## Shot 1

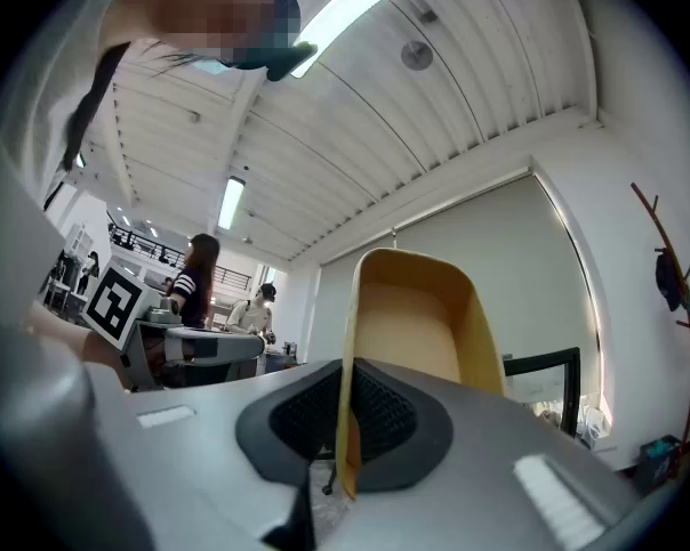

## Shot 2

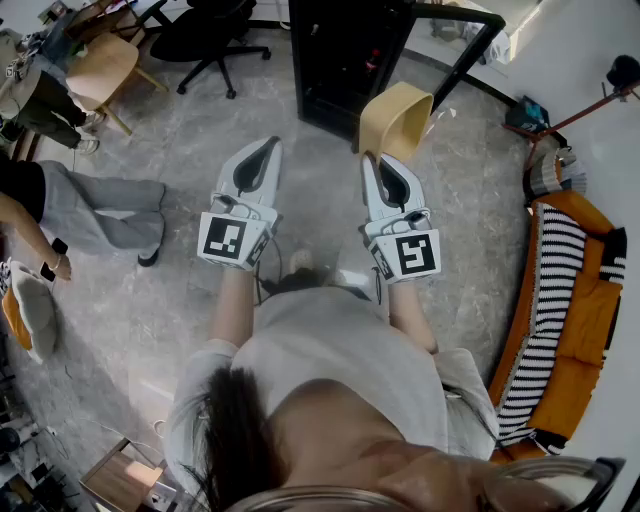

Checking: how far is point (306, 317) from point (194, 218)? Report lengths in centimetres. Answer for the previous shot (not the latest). 284
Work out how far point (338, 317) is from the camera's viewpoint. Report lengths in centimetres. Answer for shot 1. 253
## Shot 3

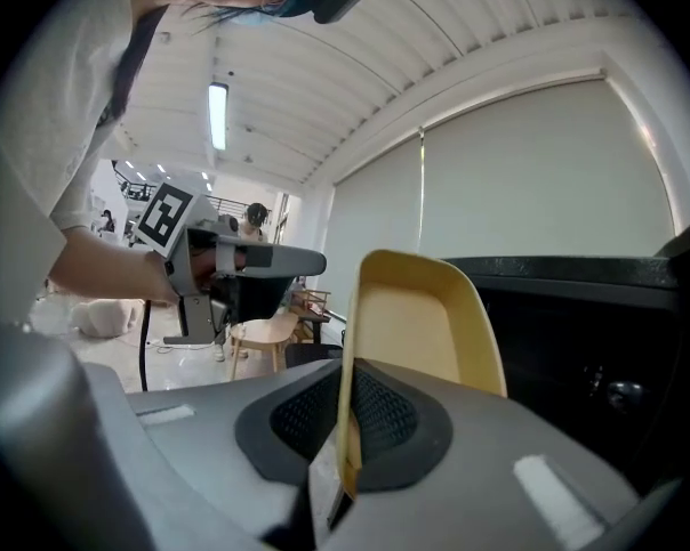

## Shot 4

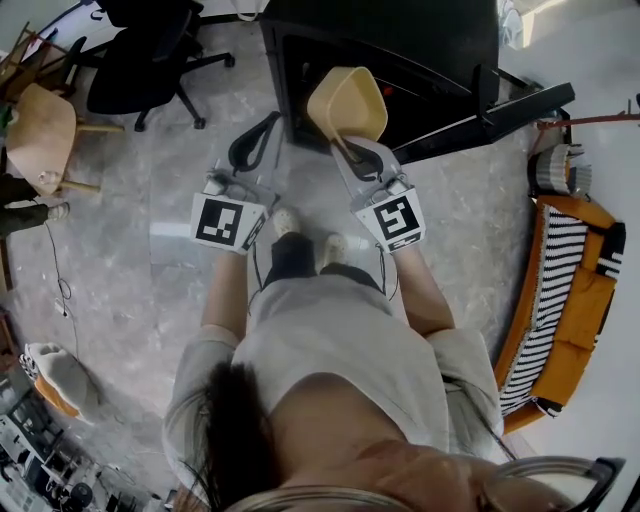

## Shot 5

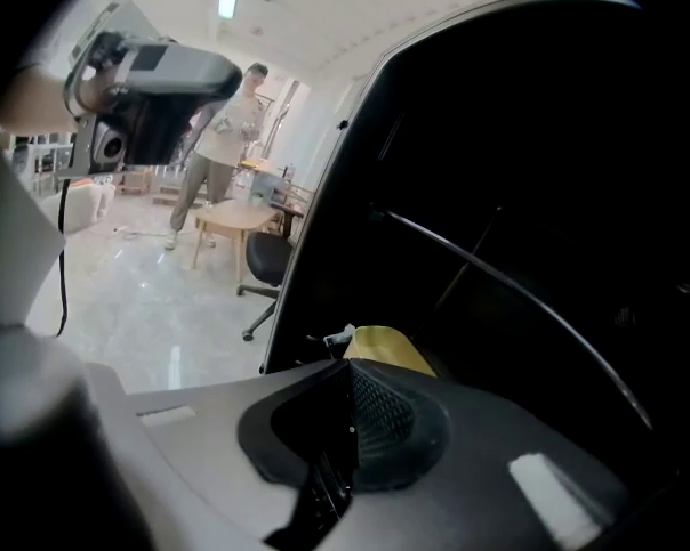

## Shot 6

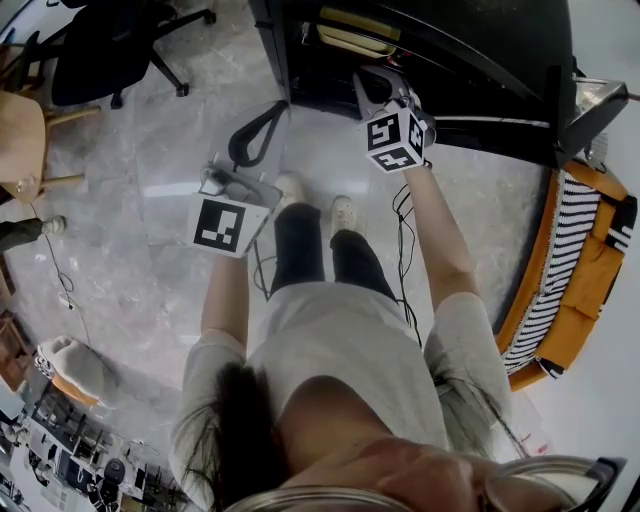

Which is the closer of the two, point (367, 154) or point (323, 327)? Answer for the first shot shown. point (367, 154)
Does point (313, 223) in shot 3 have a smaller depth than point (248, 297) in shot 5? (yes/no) No
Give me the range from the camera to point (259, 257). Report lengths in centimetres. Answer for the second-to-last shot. 76
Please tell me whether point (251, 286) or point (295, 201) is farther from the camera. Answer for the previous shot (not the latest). point (295, 201)
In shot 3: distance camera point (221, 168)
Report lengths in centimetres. 257
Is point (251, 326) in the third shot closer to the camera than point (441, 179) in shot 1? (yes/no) Yes
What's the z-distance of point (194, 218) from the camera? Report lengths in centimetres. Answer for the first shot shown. 260
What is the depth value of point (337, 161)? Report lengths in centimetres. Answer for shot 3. 227
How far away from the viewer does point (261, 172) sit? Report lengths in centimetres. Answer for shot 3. 293
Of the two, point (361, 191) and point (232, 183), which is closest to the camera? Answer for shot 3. point (361, 191)
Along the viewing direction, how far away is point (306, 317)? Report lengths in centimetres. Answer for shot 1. 300
